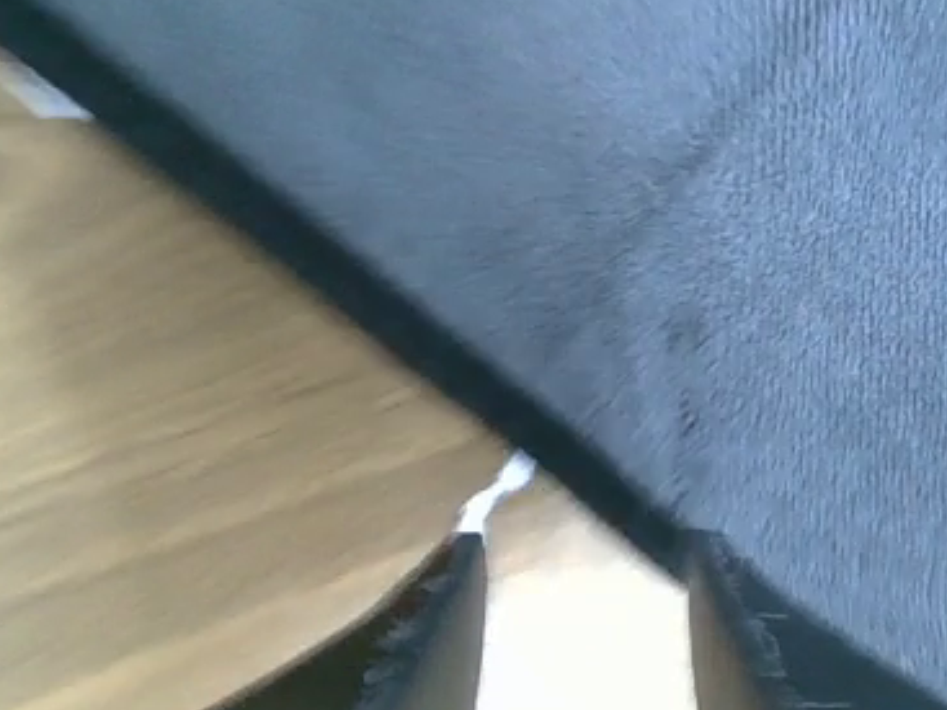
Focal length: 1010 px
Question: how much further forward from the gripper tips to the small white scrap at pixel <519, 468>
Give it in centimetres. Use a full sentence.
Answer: The along-axis distance from the fingertips to the small white scrap at pixel <519, 468> works out to 2.3 cm.

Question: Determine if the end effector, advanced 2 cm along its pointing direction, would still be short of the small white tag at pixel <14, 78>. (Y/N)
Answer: Y

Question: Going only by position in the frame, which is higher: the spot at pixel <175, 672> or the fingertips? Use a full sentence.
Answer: In the frame, the fingertips appear higher than the spot at pixel <175, 672>.

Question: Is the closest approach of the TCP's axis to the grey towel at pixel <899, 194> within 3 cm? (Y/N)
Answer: N

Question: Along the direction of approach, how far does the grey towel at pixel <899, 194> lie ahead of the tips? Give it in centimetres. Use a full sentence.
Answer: The axial distance from the jaws to the grey towel at pixel <899, 194> is 6.3 cm.

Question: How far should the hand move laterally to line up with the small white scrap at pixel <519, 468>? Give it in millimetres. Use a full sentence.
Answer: For the fingers to line up with the small white scrap at pixel <519, 468>, the hand should shift 10 mm left.

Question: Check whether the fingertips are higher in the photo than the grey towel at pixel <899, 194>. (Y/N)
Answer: N.

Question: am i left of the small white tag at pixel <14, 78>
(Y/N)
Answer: N

